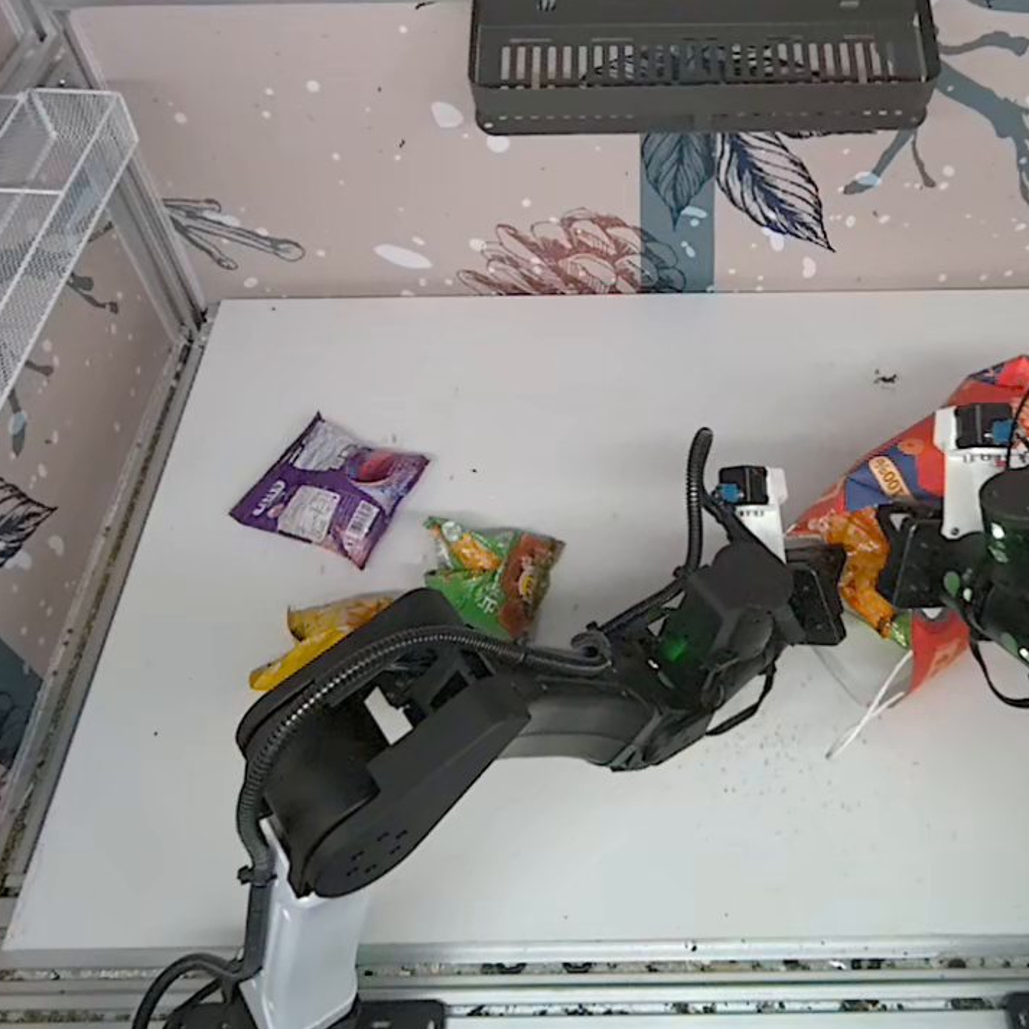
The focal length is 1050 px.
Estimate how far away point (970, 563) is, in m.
0.686
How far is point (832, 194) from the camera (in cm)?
117.4
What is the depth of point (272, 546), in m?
1.021
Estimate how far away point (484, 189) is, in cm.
114.3
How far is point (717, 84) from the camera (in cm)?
106.5
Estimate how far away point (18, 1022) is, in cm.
77.8
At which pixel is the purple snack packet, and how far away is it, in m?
(328, 489), 1.015 m
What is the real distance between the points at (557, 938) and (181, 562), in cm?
51.0
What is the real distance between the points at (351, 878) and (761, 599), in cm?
31.0
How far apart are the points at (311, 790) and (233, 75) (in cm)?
79.0
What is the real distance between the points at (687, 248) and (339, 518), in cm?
50.2
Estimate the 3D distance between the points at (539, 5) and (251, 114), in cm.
35.1
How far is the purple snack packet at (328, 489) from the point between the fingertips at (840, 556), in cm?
49.0
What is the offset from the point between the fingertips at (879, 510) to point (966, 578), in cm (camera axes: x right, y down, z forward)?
2.6, 3.0, -13.0
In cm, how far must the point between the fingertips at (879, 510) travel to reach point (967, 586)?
14.0
